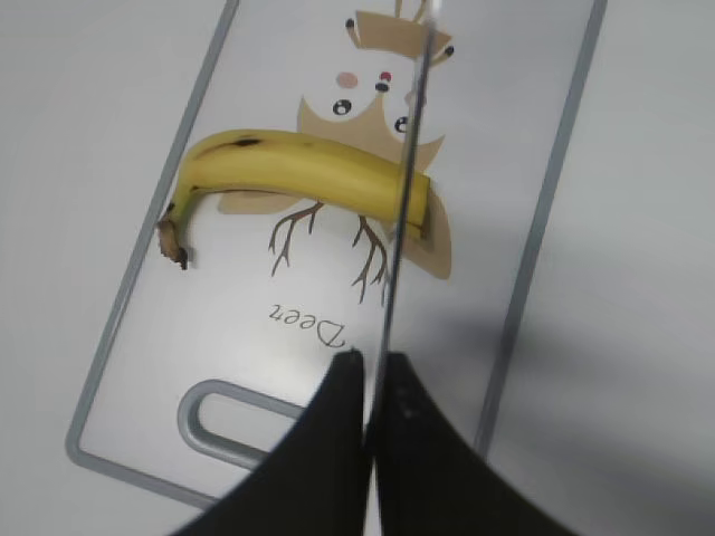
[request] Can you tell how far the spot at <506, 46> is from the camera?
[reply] about 13.0 inches
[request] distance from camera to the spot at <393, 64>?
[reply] about 13.0 inches
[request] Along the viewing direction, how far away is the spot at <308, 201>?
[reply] about 12.7 inches
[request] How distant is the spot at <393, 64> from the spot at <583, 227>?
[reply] about 5.8 inches
